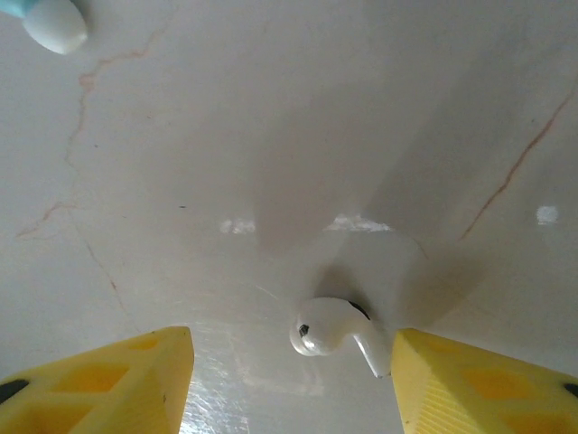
- What's the 3D distance point [135, 14] to the table at pixel [272, 136]?
- 4.1 cm
- What's the camera depth reading for the table at pixel [272, 136]?
- 8.3 cm
- Is point [543, 117] further back in the scene than point [60, 311]?
- no
- Estimate the distance that separates point [60, 311] and point [429, 82].
- 17.2 cm
- how far between point [339, 154] and point [418, 337]
- 4.7 cm
